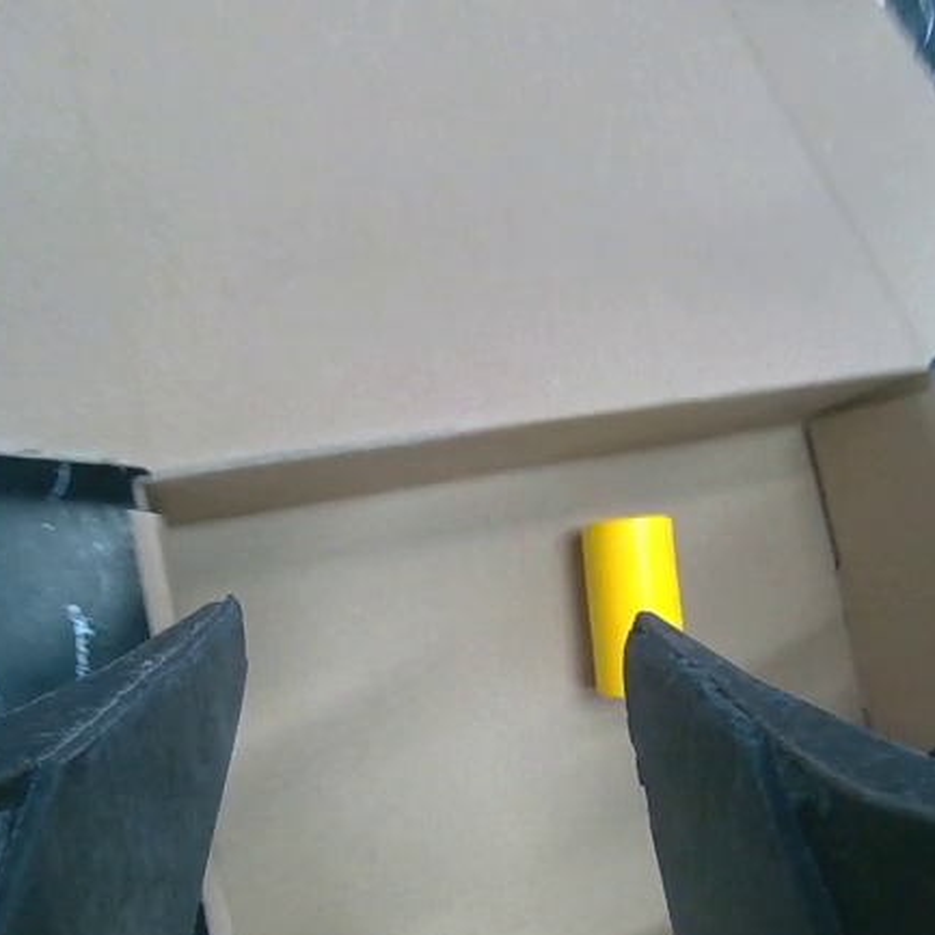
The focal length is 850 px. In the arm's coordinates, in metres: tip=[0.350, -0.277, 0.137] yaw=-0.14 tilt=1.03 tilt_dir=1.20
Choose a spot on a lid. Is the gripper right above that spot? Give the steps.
Lid: at (413, 217)
Going straight down, the gripper lands at: (295, 627)
Error right in the image: about 0.023 m
Error up in the image: about 0.118 m
Image right, in the arm's axes = (cos(yaw), sin(yaw)) = (cos(-0.14), sin(-0.14)) = (0.990, -0.140)
Image up, in the arm's axes = (-sin(yaw), cos(yaw)) = (0.140, 0.990)
Move = error right * image right + error up * image up = 0.023 * (0.990, -0.140) + 0.118 * (0.140, 0.990) = (0.039, 0.114) m
Target = tip + move = (0.350, -0.277) + (0.039, 0.114) = (0.389, -0.163) m
Length of the move = sqrt(0.039^2 + 0.114^2) = 0.120 m
Lined up (within 0.02 m)? 0.120 >= 0.02, so no
